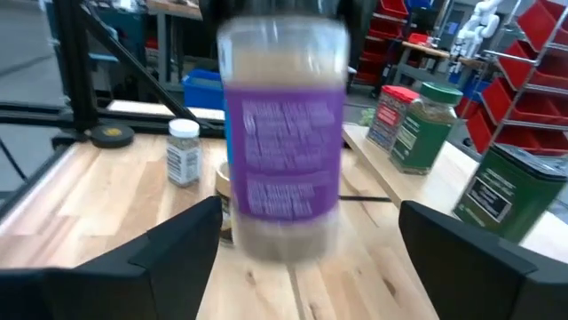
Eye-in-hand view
**Question:** To drag the white-lidded jar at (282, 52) across to the purple label, does it go up or down in the image?
**Answer:** Down

**Question:** Moving the gripper left: does that take it toward the white-lidded jar?
**Answer:** Yes

